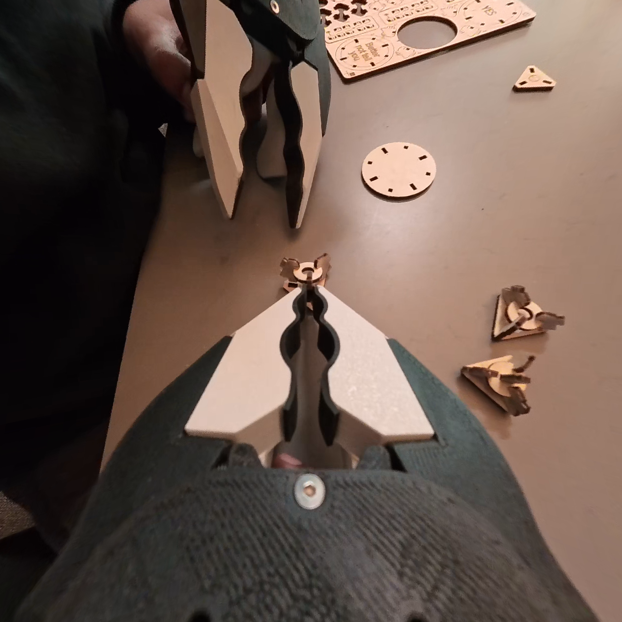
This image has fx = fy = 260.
### Say the depth of the surface at [512, 412].
5.1 inches

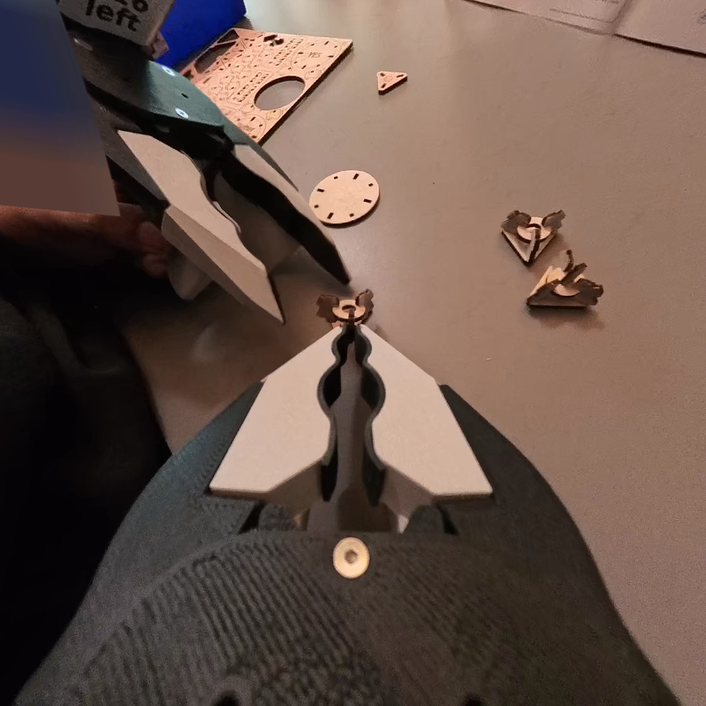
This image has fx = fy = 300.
### Say the depth of the surface at [146, 63].
6.1 inches

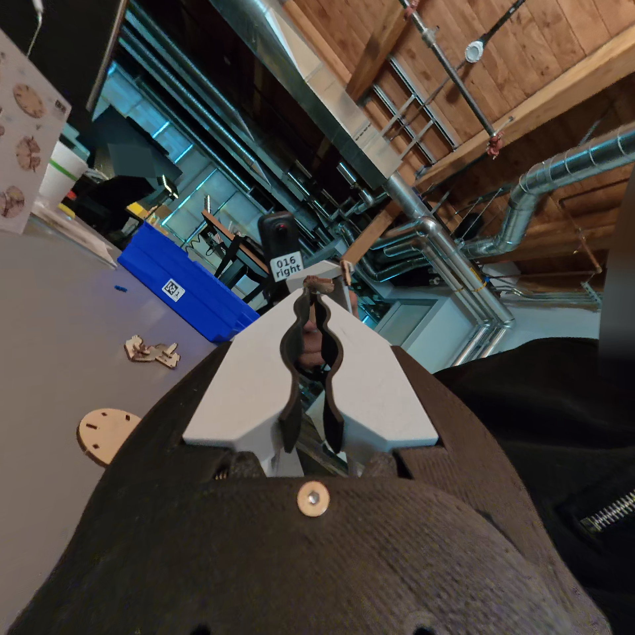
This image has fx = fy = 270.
### Say the depth of the surface at [337, 14].
101.9 inches

